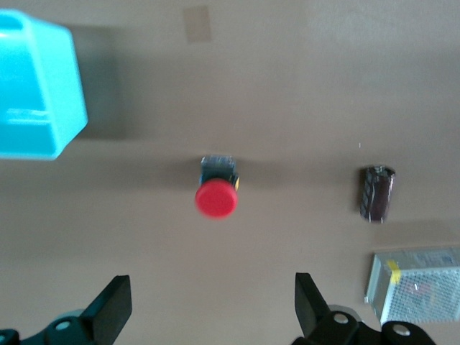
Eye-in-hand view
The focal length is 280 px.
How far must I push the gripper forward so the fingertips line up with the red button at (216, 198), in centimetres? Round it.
approx. 10 cm
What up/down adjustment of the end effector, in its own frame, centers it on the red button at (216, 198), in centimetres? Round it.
up 3 cm
